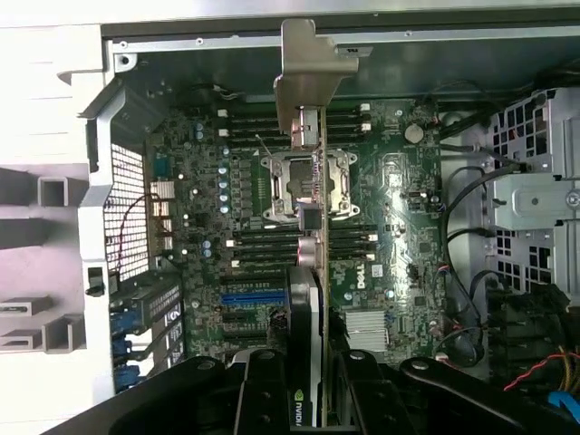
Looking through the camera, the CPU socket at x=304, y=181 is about 38.0 centimeters away.
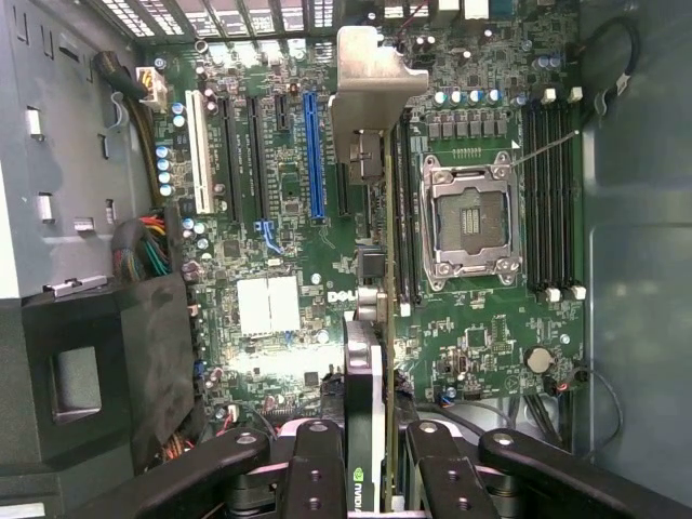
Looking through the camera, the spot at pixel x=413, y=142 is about 31.9 centimeters away.
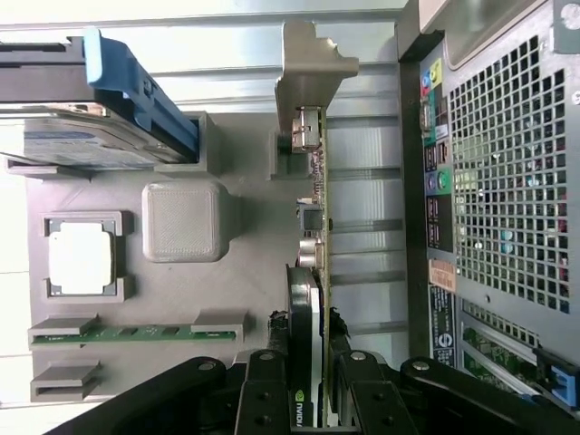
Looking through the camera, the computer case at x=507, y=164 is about 16.7 centimeters away.
